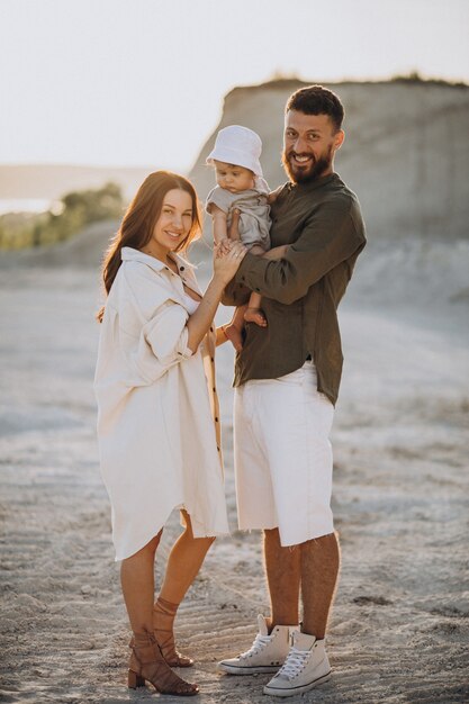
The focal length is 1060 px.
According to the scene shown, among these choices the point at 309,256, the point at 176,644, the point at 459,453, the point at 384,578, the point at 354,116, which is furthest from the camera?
the point at 354,116

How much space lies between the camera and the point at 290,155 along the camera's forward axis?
13.9ft

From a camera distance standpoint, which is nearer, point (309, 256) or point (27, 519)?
point (309, 256)

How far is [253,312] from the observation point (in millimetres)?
4266

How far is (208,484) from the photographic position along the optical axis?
13.9 feet

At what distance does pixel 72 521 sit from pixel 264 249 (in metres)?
3.58

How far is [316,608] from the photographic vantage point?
166 inches

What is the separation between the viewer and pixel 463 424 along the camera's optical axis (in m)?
11.8

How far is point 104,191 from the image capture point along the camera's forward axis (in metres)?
46.3

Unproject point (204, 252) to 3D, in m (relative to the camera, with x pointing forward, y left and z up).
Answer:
(27.19, 0.78, 2.55)

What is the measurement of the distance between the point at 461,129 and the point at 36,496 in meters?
22.5

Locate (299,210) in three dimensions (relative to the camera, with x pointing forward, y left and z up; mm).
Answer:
(4211, -258, 559)

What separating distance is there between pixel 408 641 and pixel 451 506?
3272 mm

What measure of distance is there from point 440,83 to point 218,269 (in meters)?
26.0

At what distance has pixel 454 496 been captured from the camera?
27.8ft

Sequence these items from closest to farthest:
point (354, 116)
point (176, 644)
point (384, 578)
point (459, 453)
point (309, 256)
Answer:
point (309, 256), point (176, 644), point (384, 578), point (459, 453), point (354, 116)

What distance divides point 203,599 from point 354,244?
7.74 feet

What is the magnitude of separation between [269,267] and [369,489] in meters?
4.96

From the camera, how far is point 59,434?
10.4 m

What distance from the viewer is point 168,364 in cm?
414

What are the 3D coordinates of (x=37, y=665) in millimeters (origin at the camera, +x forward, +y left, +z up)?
(4559, 844, -1343)
